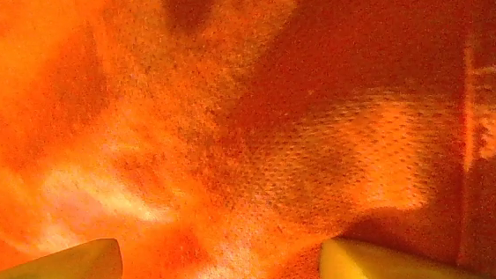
* **left-right and up-down from the gripper axis to the orange cloth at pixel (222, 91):** 0 centimeters to the left, 4 centimeters up
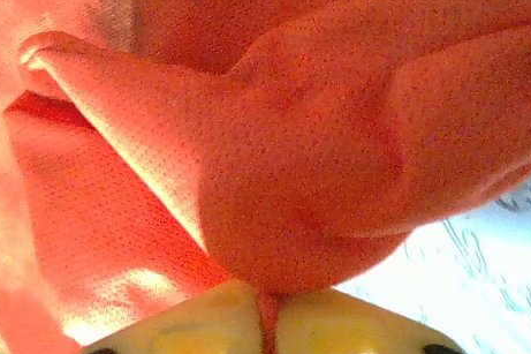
* **left-right and up-down from the gripper axis to the orange cloth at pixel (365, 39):** 2 centimeters to the right, 5 centimeters up
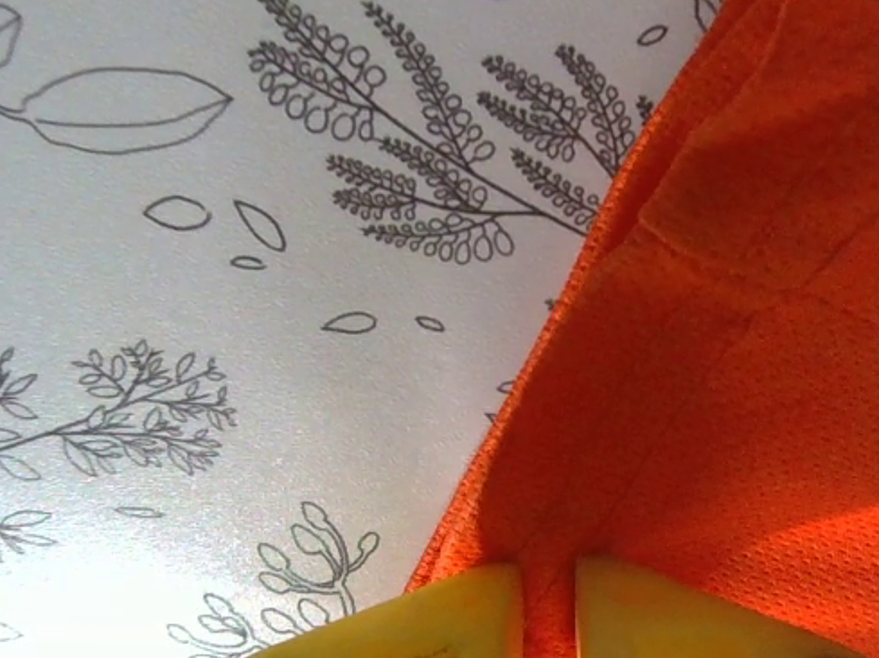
* **left-right and up-down from the gripper axis to the flowered desk cover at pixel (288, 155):** 3 centimeters to the left, 6 centimeters up
